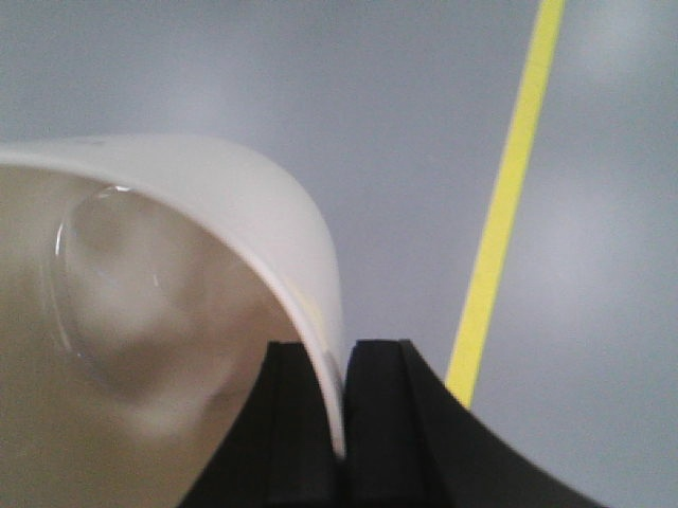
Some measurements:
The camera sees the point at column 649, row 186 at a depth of 121.0 cm.
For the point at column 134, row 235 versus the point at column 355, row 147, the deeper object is the point at column 355, row 147.
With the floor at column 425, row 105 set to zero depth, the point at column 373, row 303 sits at -19.9 cm.
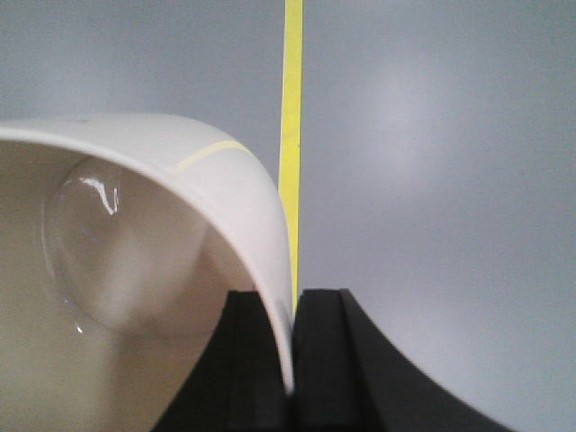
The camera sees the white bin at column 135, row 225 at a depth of 18.5 cm.
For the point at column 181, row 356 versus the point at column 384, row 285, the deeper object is the point at column 384, row 285.
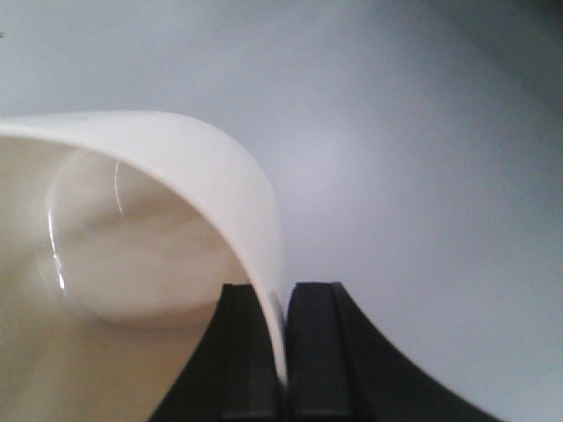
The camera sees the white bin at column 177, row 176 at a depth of 11.1 cm.
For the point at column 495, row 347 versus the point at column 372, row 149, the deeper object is the point at column 372, row 149.
